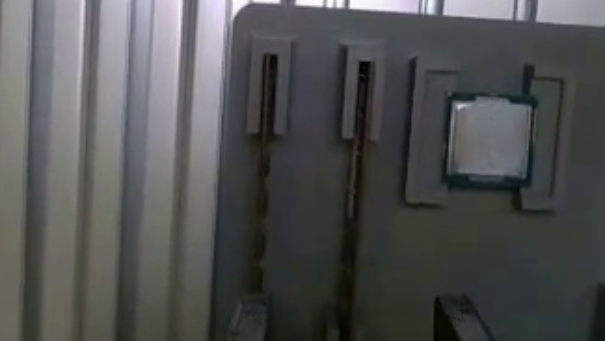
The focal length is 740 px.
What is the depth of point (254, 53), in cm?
27.4
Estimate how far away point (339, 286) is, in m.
0.306
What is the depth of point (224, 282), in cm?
30.7
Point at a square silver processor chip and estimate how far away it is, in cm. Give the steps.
Pixel: (488, 151)
Edge pixels: (487, 187), (492, 96)
Apparent span = √((492 - 487)² + (187 - 96)²) = 91 px
Actual span ≈ 3.7 cm
Depth = focal length × actual span / apparent span = 740 × 3.7 / 91 = 30.1 cm
